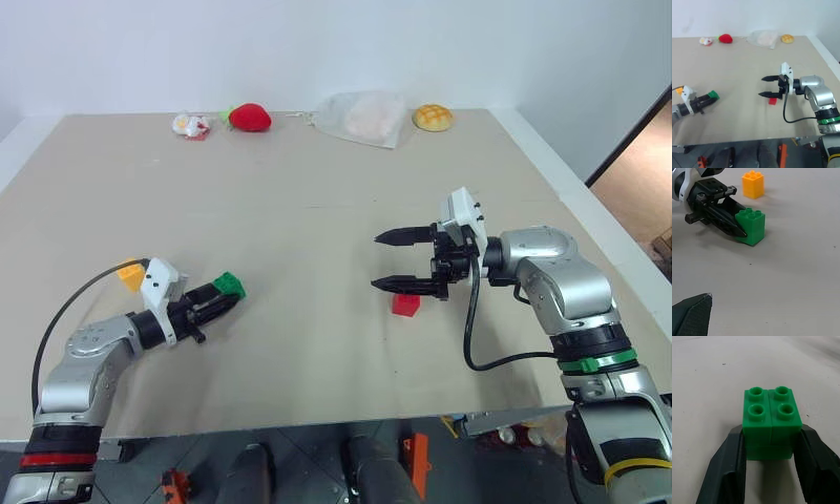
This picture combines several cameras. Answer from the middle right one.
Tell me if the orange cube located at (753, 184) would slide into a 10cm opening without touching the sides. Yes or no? yes
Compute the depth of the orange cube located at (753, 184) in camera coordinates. 0.387m
